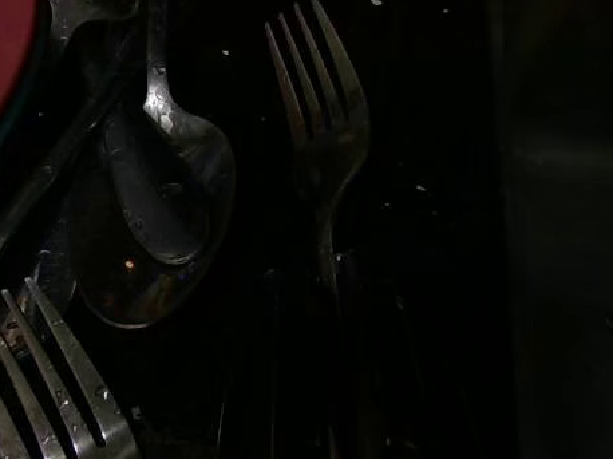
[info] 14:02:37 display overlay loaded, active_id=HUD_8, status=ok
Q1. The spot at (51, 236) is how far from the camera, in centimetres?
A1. Around 13.0 cm

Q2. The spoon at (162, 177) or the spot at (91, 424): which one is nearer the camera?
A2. The spot at (91, 424)

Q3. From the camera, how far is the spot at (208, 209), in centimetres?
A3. Around 13.5 cm

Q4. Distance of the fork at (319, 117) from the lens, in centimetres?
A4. Around 13.5 cm

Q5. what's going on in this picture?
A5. it's a dim close-up of wet metal forks and spoons lying on a very dark surface, with part of something reddish at the top left edge.

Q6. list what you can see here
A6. forks, spoons, water droplets, a reddish curved edge

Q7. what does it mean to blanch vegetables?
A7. boil briefly, then cool in ice water

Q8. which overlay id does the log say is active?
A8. the active overlay id is HUD_8.

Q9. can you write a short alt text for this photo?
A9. wet cutlery in low light on a dark surface.

